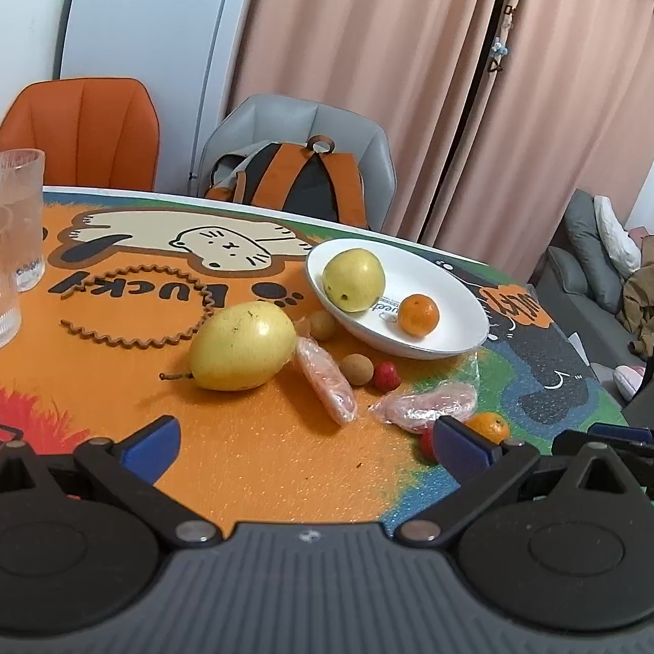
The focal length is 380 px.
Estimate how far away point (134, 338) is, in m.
0.288
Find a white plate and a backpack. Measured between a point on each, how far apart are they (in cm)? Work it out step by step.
White plate: pixel (462, 329), depth ≈ 39.0 cm
Backpack: pixel (316, 182), depth ≈ 80.6 cm
Offset across the image ≈ 35.4 cm
Depth offset = 80.6 − 39.0 = 41.6 cm
Total distance = √(offset across the image² + depth offset²) = √(35.4² + 41.6²) = 54.6 cm
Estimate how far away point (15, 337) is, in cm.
25.4
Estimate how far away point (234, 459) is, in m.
0.234
